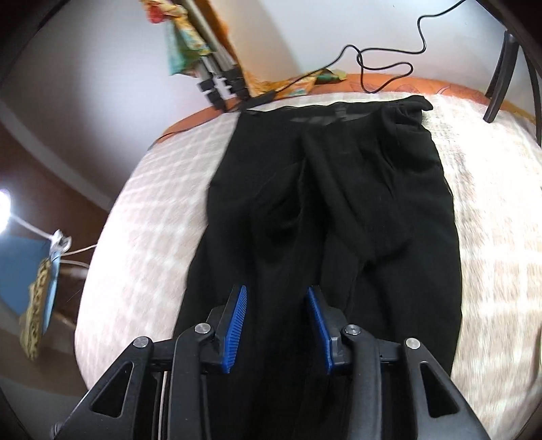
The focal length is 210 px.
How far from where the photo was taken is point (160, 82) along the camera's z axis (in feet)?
1.087

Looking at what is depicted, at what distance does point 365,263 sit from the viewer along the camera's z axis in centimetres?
11.5

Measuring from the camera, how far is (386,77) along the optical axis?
210mm

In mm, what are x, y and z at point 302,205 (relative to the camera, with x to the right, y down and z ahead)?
(21, -20, 146)

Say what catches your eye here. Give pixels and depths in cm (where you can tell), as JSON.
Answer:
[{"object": "loose cord", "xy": [384, 68]}, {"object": "black trousers", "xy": [325, 217], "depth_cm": 14.0}, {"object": "beige checked cloth", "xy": [152, 217], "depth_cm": 25.9}, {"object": "chair leg", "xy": [498, 68]}]

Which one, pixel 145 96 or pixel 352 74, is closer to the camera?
pixel 352 74

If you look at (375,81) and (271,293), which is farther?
(375,81)

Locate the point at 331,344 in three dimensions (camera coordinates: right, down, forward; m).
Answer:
(0.023, 0.044, 0.072)

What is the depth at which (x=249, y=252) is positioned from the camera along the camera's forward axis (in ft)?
0.517

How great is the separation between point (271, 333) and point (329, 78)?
13.16 inches

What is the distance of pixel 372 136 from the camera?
5.89 inches

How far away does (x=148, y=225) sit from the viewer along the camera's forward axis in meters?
0.256

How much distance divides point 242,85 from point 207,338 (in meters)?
0.345

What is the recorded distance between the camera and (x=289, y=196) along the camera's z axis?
0.510 feet

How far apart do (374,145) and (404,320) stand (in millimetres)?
133

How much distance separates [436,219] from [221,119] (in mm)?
336

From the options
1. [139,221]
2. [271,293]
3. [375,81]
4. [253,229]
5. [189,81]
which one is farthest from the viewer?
[189,81]

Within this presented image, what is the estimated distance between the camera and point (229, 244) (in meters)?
0.164
